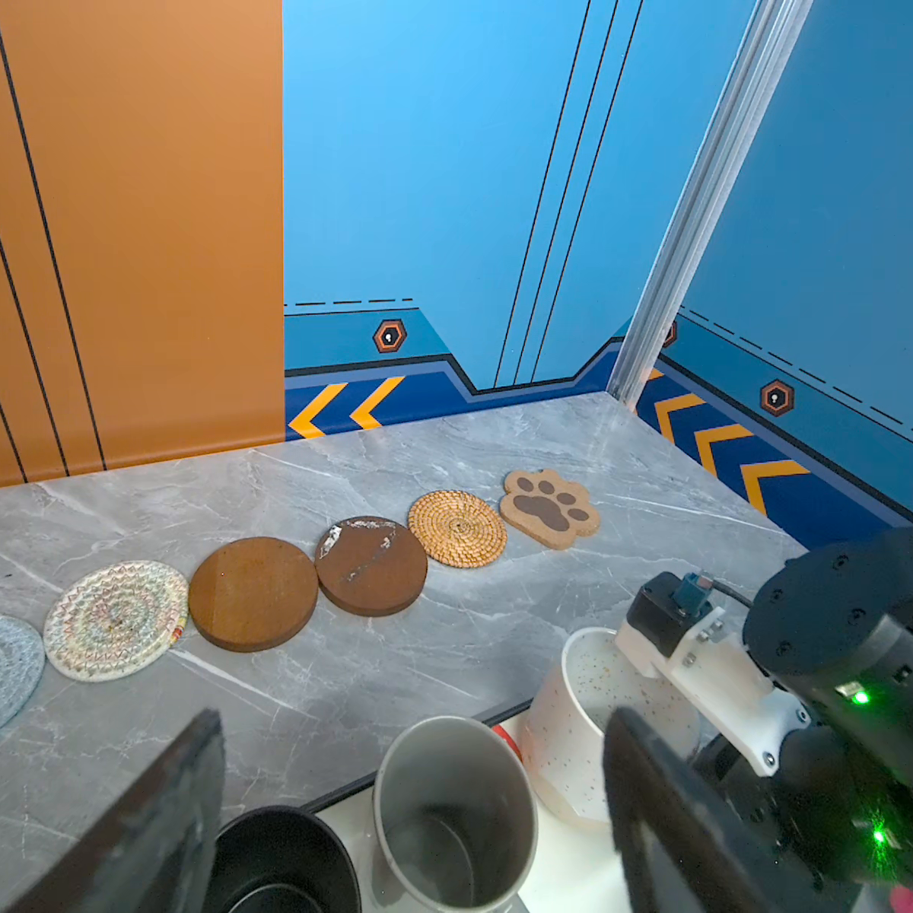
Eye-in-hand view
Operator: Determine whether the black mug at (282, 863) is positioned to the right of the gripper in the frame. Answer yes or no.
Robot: no
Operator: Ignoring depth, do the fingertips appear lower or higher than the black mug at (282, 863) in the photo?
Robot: higher
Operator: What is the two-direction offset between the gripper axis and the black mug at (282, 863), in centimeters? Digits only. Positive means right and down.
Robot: [-7.1, 22.7]
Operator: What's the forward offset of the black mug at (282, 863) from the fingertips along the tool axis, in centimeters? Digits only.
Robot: 9.4
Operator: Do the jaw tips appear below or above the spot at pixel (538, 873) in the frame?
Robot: above
